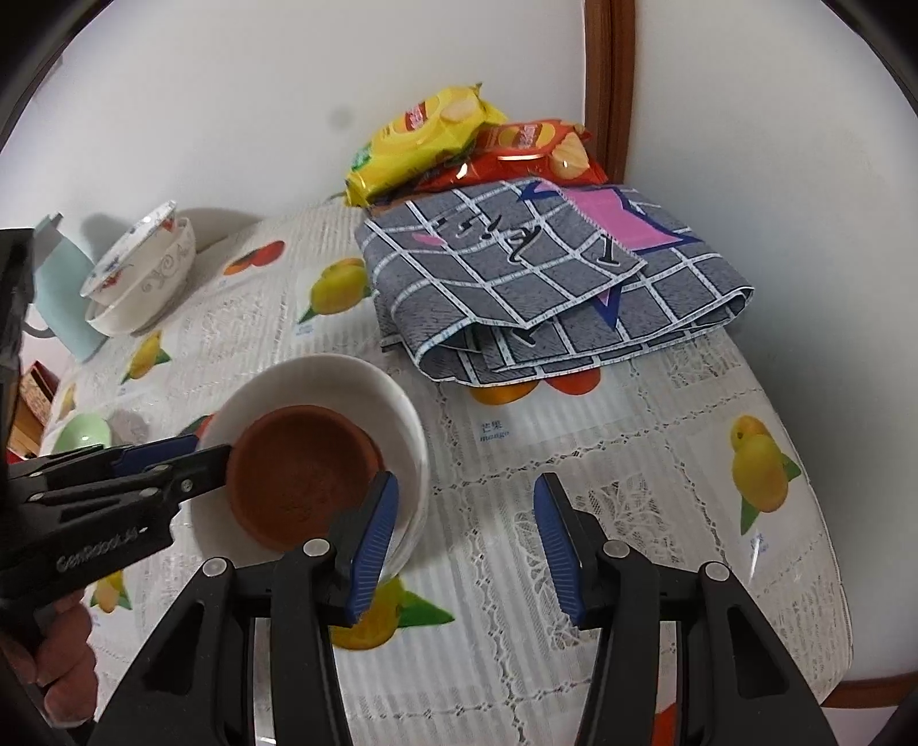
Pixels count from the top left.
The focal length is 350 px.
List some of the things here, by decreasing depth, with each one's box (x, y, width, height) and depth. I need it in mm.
red chip bag: [413, 119, 194, 73], 278 mm
yellow chip bag: [346, 84, 161, 123], 269 mm
folded gray checkered cloth: [356, 178, 397, 208], 218 mm
white bowl: [189, 354, 241, 224], 165 mm
brown bowl: [227, 405, 156, 147], 152 mm

